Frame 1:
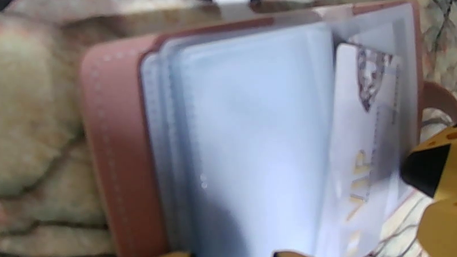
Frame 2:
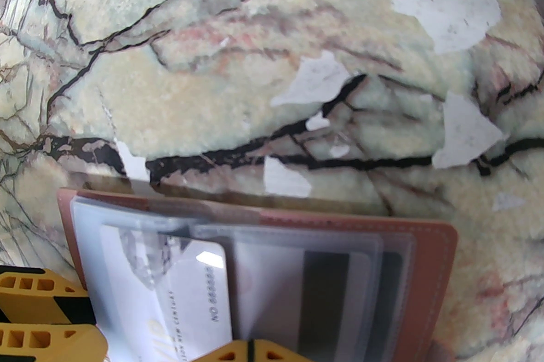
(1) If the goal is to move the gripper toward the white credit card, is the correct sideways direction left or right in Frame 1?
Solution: right
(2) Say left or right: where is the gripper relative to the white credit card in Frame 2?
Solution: right
